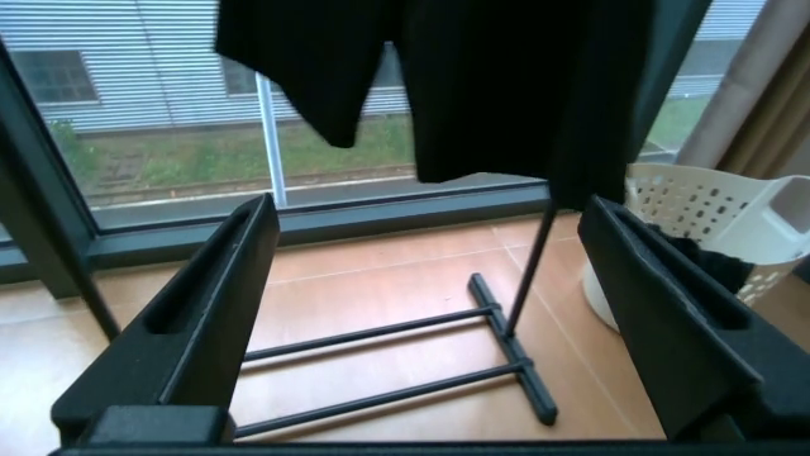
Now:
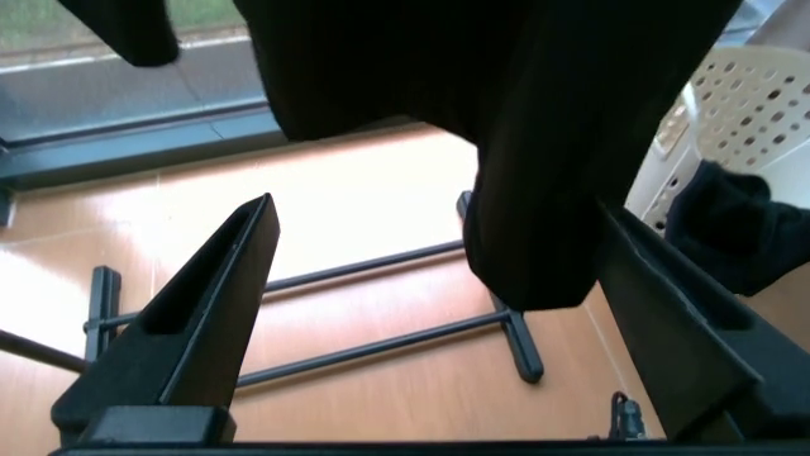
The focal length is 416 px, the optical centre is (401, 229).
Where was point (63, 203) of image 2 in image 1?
[135, 279]
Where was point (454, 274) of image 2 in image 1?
[472, 338]
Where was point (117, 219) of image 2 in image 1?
hidden
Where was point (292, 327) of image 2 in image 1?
[337, 378]
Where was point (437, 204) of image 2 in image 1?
[452, 284]
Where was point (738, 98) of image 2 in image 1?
[669, 201]
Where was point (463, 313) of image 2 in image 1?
[483, 367]
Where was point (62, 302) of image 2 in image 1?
hidden
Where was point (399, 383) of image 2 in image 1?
[434, 423]
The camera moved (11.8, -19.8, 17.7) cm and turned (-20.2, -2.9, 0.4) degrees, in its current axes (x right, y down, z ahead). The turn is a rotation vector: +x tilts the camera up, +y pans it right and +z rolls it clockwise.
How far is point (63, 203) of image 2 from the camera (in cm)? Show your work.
Same point in image 1: (135, 279)
Lens distortion: small
Corrected for the turn = (135, 279) rotated by (20.2, 2.9, -0.4) degrees = (159, 133)
Parallax in x = 159 − 63 = 96 px
Pixels from centre = 159 − 401 = -242 px
Depth = (focal length × move right − pixels from centre × move ahead) / parallax = (416 × 11.8 − (-242) × 17.7) / 96 = (4908.8 − (-4283.4)) / 96 = 9192.2 / 96 = 95.8 cm
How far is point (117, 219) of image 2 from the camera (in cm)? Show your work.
Same point in image 1: hidden, so can't triangulate
Depth ≈ 92.5 cm
